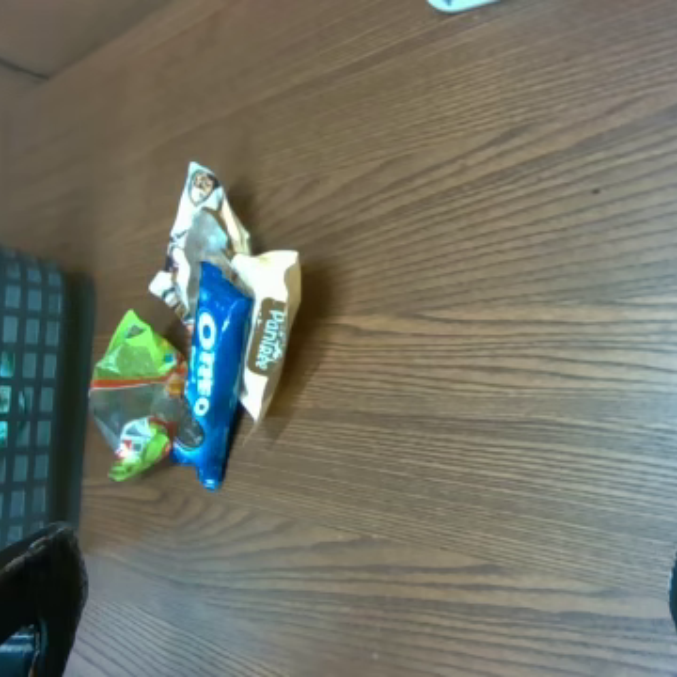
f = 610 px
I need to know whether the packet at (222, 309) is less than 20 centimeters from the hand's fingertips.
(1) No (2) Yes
(1)
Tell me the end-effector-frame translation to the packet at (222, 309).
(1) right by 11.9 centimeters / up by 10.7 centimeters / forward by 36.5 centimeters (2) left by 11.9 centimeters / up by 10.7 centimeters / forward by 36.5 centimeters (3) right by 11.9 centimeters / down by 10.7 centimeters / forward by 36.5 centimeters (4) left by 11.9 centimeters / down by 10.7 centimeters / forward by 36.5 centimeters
(4)
